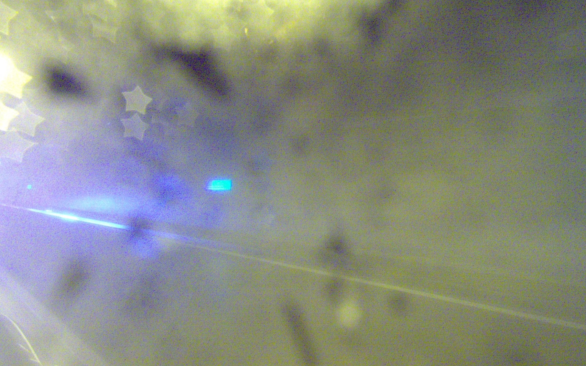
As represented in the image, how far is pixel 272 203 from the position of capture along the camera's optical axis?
8.27m

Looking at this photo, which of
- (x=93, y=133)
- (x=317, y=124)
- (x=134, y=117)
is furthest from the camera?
(x=93, y=133)

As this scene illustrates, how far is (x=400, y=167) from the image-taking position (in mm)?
6244

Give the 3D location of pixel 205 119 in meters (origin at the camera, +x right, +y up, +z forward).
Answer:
(-2.76, 1.93, 10.01)

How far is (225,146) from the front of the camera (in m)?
9.59

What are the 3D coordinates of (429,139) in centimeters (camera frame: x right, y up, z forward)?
(246, 76, 590)

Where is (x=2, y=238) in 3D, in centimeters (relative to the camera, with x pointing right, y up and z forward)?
(-863, -161, 931)

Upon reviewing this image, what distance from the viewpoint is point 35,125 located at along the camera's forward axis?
16.6 m

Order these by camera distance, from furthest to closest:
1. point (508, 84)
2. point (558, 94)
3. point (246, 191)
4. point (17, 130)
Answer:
point (17, 130) > point (246, 191) > point (508, 84) > point (558, 94)

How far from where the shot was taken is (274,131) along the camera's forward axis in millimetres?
8317

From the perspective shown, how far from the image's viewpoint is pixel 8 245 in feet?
26.8

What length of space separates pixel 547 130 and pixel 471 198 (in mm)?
1405

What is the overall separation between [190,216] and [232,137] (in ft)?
10.2

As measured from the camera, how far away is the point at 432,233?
18.9ft

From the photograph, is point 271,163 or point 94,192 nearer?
point 271,163

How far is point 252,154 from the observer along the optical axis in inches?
349

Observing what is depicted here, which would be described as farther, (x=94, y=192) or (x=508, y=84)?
(x=94, y=192)

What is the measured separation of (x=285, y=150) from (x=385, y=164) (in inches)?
104

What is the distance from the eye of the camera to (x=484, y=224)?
17.4ft

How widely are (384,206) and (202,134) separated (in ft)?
20.7

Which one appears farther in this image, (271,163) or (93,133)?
(93,133)

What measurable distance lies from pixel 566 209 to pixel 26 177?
34071mm

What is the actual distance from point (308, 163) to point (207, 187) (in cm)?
396
